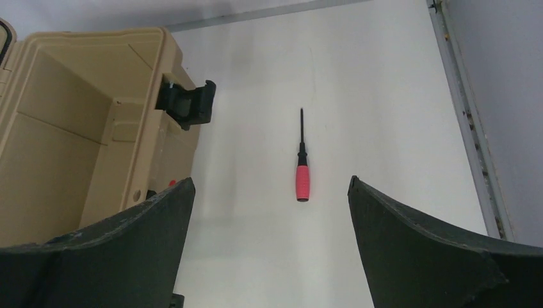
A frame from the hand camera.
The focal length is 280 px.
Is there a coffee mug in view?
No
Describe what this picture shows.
Two dark gripper fingers reach over a pale surface where a screwdriver with a red and black handle lies near a tan bin with a black piece on its edge.
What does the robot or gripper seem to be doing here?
Probably picking up a tool
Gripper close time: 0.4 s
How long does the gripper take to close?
The gripper takes 0.4 s to close.
How far away is the screwdriver near (303,173) from the hand's fingertips?
290 millimetres.
